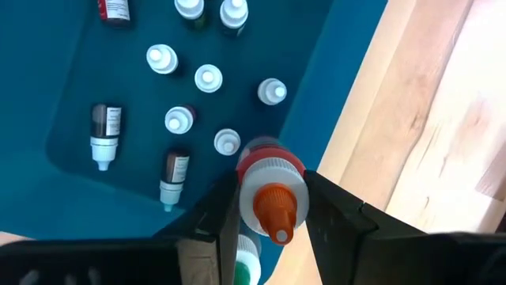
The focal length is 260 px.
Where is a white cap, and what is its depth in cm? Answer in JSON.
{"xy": [227, 139], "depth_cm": 16.8}
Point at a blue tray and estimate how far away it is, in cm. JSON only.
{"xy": [74, 66], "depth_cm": 18.2}
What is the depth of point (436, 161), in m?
0.241
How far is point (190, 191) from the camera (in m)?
0.210
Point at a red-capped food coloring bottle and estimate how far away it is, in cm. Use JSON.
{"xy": [120, 13], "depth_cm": 16.6}
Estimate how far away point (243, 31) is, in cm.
19.4
